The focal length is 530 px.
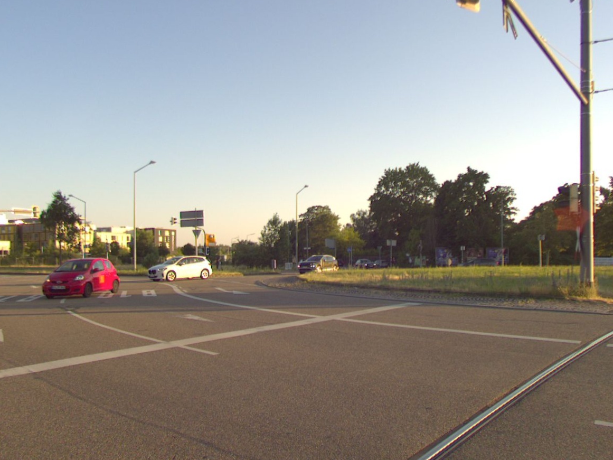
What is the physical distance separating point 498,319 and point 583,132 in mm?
7300

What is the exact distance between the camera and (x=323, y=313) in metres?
11.9

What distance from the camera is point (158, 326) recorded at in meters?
10.4

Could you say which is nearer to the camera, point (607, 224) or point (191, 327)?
point (191, 327)

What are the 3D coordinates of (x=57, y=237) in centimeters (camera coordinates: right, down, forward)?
(-3575, 106, 7438)

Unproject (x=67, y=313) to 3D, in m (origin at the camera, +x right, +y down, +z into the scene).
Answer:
(-6.12, 2.07, 13.18)

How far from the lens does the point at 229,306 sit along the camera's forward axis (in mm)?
14409

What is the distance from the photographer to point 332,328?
9.65m

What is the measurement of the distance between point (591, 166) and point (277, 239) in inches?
2365

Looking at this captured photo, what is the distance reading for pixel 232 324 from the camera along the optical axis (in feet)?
33.9

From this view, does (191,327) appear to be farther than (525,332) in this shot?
Yes

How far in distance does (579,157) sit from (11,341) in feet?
47.0

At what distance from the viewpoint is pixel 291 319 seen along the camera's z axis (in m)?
11.1

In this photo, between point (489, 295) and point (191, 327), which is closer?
point (191, 327)

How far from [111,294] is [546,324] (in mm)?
16222

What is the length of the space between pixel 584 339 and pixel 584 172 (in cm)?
826

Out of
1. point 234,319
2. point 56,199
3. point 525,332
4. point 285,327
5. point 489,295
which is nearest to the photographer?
point 525,332

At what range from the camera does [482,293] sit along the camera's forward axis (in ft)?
51.8

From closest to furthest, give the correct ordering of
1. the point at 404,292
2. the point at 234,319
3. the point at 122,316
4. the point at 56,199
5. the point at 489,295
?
the point at 234,319, the point at 122,316, the point at 489,295, the point at 404,292, the point at 56,199

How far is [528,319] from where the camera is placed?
1032cm

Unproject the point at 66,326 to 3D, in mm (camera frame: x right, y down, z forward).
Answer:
(-4893, 1916, 10522)

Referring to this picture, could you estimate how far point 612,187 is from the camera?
67.1 m

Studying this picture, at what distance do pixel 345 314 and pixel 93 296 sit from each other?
1166 cm
